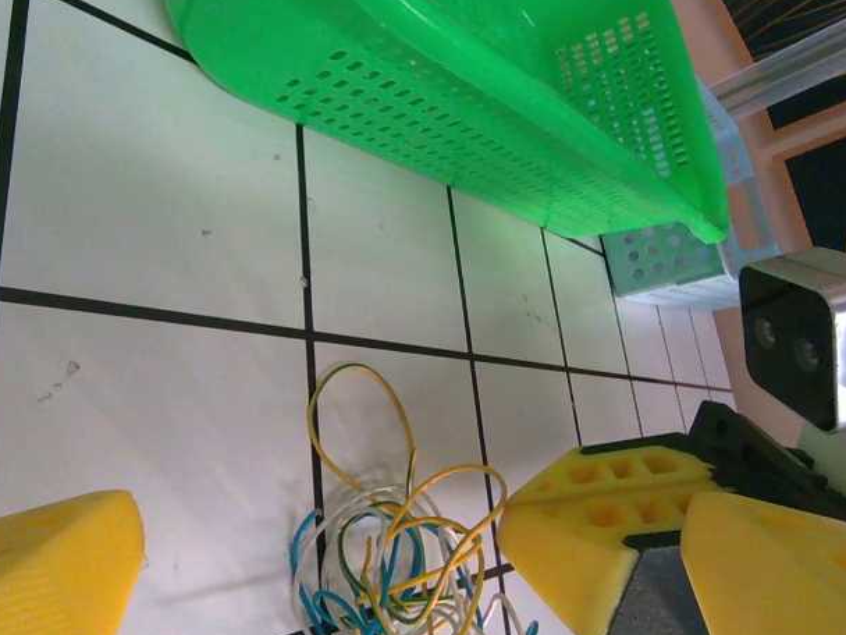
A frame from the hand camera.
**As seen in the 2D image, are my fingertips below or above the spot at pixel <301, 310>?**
below

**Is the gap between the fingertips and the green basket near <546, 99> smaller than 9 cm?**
no

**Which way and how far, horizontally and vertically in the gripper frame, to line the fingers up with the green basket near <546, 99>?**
right: 4.3 cm; up: 5.8 cm

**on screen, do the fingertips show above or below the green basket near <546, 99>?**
below

